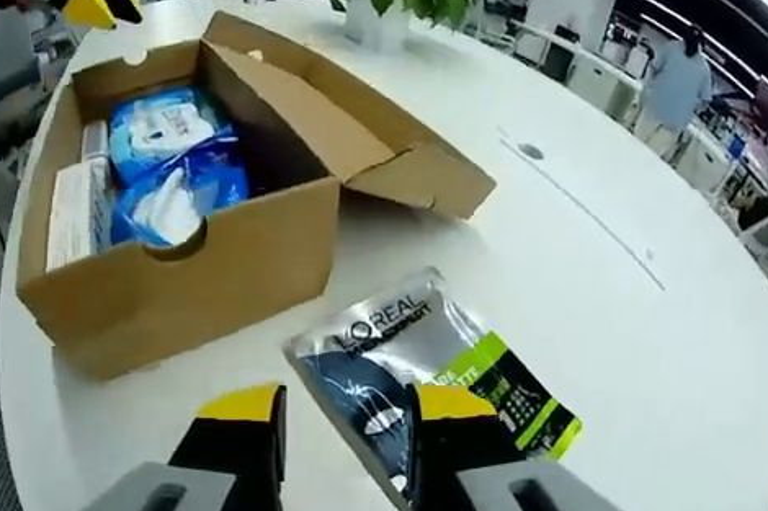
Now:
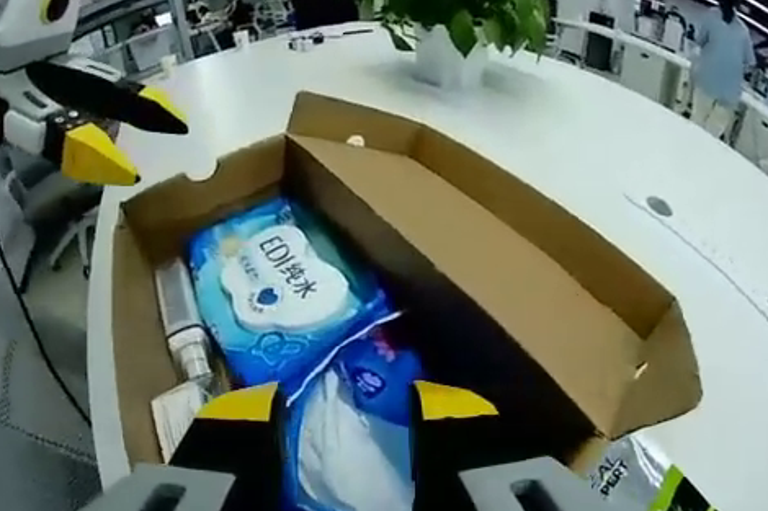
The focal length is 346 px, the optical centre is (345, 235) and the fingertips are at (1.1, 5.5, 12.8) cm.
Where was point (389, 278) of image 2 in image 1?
[242, 124]
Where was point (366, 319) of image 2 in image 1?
[211, 138]
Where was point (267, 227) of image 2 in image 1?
[172, 104]
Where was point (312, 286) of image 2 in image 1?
[189, 130]
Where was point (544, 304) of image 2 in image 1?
[346, 143]
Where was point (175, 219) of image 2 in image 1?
[108, 93]
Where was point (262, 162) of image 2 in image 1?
[180, 58]
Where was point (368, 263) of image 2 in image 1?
[231, 119]
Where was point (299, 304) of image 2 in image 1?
[176, 139]
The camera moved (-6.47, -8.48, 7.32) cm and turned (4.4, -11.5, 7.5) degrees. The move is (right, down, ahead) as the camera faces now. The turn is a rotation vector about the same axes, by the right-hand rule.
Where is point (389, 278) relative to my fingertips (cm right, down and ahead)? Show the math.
Same point in image 1: (242, 124)
Lens distortion: too large to triangulate
Estimated depth ≈ 19.0 cm
Right of the camera = (x - centre x) * depth / focal length = (389 - 345) * 19.0 / 346 = 2.4 cm
Down from the camera = (y - centre y) * depth / focal length = (278 - 235) * 19.0 / 346 = 2.4 cm
From the fingertips = (right, down, depth) - fingertips = (2.4, 2.4, 19.0) - (1.1, 5.5, 12.8) = (1.3, -3.1, 6.2) cm
Between the fingers? no
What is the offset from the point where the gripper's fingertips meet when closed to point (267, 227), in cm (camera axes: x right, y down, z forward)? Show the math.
Same point in image 1: (172, 104)
Lens distortion: too large to triangulate
Estimated depth ≈ 27.7 cm
Right of the camera ≈ -6.4 cm
Down from the camera ≈ -0.6 cm
From the fingertips = (right, down, depth) - fingertips = (-6.4, -0.6, 27.7) - (1.1, 5.5, 12.8) = (-7.5, -6.1, 14.9) cm
Between the fingers? no
